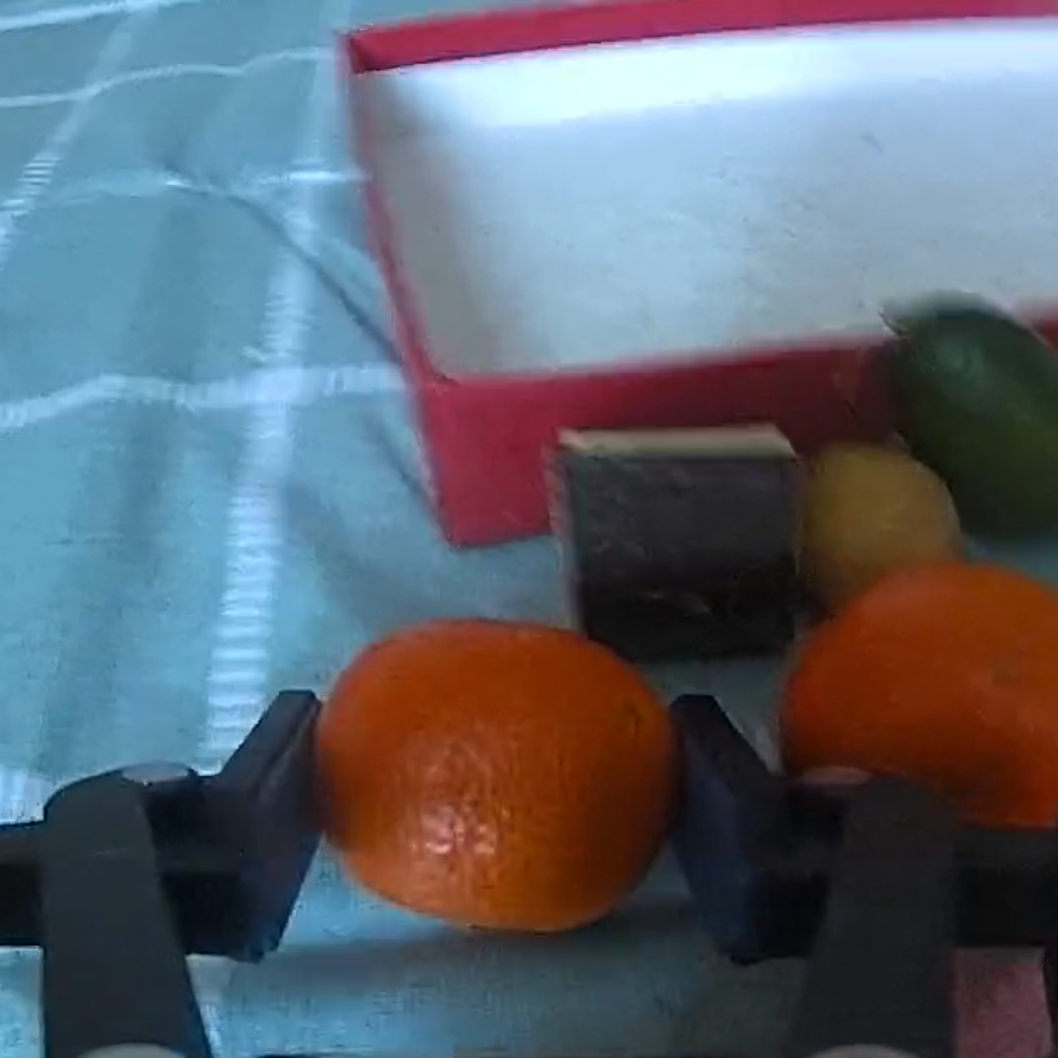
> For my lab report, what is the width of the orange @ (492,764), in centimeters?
About 3.7 cm.
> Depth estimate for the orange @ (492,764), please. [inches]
About 4.8 in.
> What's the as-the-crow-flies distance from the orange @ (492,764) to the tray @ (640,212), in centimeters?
About 20.6 cm.
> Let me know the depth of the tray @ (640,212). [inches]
About 12.1 in.
